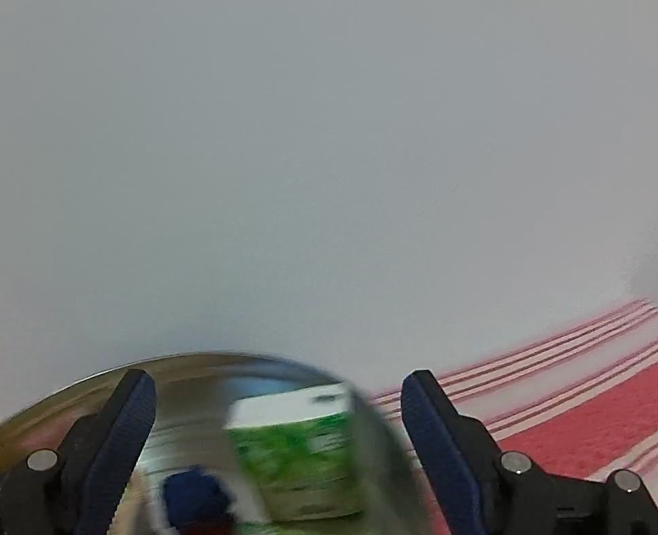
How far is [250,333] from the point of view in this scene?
317mm

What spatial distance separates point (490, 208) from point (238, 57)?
0.226 meters

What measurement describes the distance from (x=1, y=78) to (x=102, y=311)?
7.76 inches

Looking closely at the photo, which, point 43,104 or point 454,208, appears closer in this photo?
point 43,104

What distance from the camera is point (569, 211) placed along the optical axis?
0.346 metres

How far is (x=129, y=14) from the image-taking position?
0.220m

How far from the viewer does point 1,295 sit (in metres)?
0.257

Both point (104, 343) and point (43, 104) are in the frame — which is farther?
point (104, 343)

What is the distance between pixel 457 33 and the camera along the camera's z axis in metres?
0.274

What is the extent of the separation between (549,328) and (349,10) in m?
0.351

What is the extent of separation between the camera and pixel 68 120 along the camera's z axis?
233 millimetres

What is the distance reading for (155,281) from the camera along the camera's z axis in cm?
28.6

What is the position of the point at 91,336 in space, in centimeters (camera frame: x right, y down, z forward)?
(-18.4, 5.6, 28.6)

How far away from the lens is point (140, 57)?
233 millimetres

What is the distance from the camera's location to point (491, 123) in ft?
0.995

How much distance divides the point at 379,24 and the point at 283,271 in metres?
0.195

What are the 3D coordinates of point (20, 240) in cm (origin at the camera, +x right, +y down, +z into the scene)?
(-22.8, -2.0, 24.9)

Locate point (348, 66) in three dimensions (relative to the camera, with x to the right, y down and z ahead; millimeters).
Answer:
(17, -139, 268)

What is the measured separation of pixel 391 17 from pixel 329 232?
0.167 metres

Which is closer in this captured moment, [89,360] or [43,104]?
[43,104]

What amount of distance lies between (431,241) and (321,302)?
0.324 feet
